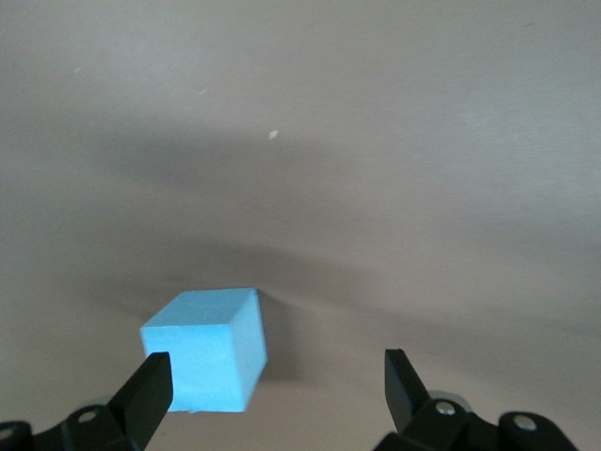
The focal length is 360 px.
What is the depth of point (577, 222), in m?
0.23
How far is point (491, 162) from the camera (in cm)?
22.7
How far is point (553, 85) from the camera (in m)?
0.21
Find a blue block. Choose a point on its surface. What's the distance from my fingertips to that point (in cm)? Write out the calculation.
Where the fingertips would meet: pixel (278, 359), depth: about 16.4 cm
Blue block: pixel (208, 346), depth: about 21.5 cm
Ahead = object depth - fingertip depth = 21.5 - 16.4 = 5.1 cm
Right of the fingertips: about -4.5 cm
Down from the fingertips: about 1.1 cm
Total distance = sqrt(ahead^2 + right^2 + down^2) = sqrt(5.1^2 + (-4.5)^2 + 1.1^2) = 6.9 cm
